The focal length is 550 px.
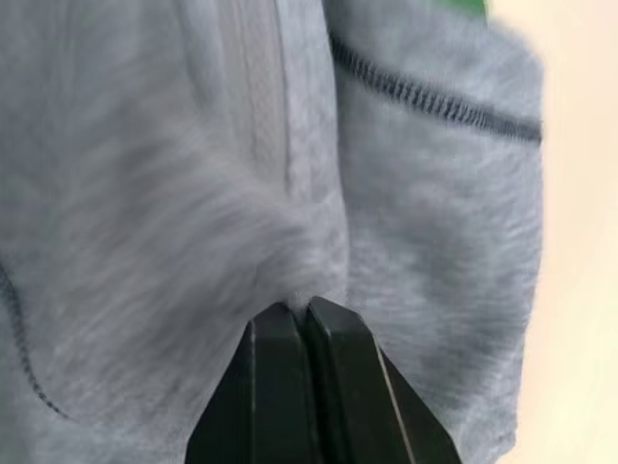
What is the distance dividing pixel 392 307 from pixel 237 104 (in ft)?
0.186

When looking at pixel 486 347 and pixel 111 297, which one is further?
pixel 486 347

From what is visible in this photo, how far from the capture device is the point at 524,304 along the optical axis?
131 mm

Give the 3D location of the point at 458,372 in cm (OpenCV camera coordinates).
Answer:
(3.5, 3.3, 13.0)

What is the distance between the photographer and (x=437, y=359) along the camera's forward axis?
5.09 inches

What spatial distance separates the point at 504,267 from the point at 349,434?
0.076 metres

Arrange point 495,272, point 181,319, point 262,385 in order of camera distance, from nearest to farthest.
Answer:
point 262,385 < point 181,319 < point 495,272

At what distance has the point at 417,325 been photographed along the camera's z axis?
0.412 ft

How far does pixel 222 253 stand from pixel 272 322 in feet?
0.057

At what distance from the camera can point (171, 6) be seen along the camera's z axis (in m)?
0.088

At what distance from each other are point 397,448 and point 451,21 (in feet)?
0.268

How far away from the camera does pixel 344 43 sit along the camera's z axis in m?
0.105

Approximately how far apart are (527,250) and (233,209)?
7.3 cm

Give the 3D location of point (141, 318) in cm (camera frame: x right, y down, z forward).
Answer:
(-2.8, 1.5, 8.9)

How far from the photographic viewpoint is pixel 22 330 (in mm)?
91

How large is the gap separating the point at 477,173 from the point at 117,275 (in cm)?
7.4

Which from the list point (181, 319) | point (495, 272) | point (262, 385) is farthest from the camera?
point (495, 272)

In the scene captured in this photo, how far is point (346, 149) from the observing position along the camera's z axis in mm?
109

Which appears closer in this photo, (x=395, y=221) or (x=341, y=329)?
(x=341, y=329)

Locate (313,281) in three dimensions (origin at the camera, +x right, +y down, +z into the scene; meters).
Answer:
(0.001, 0.009, 0.094)

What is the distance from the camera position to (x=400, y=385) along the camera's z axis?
0.232ft

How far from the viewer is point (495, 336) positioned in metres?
0.129

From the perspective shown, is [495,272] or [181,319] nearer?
[181,319]
